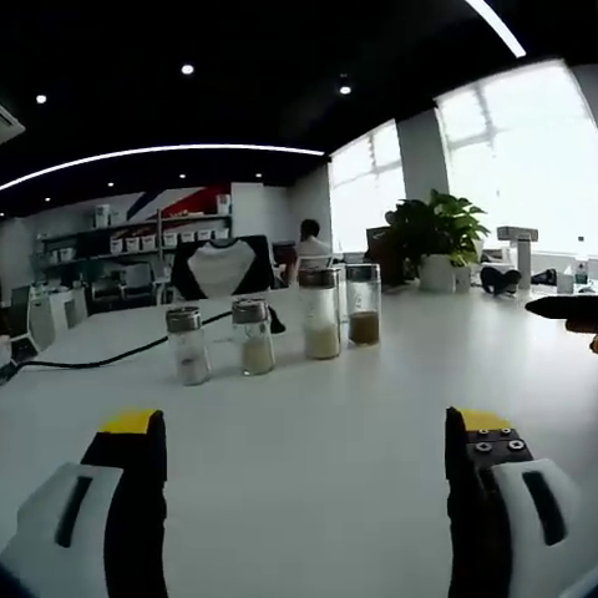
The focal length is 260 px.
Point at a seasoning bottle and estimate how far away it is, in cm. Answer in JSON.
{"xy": [251, 312], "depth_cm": 30.1}
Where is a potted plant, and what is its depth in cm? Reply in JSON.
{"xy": [436, 233], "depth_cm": 80.3}
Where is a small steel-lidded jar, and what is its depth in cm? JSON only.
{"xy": [183, 320], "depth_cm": 26.9}
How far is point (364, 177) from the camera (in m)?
3.463
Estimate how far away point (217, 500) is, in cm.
12.0
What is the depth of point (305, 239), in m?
2.714
